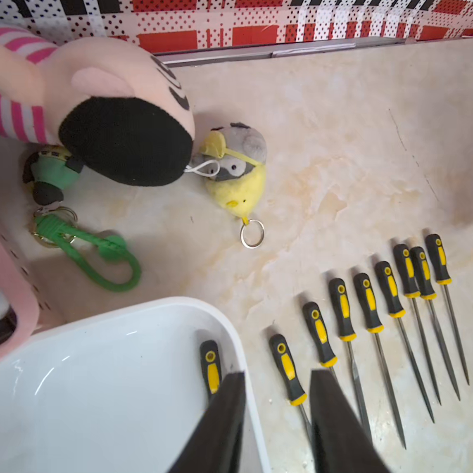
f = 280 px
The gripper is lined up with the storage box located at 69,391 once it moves 16.1 cm left and 11.5 cm down.
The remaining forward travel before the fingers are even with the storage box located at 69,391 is 7.7 cm.
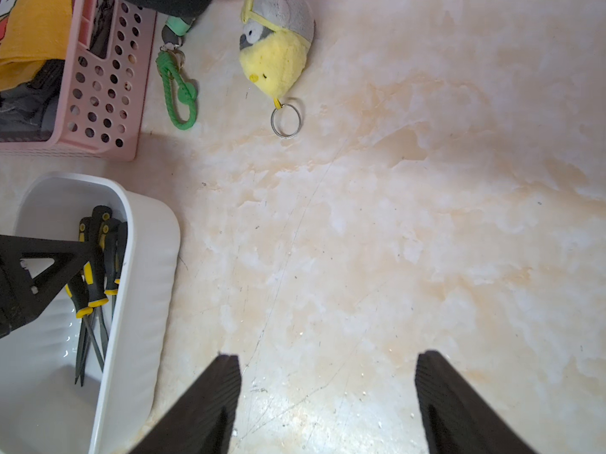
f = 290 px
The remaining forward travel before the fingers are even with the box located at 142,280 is 13.2 cm.
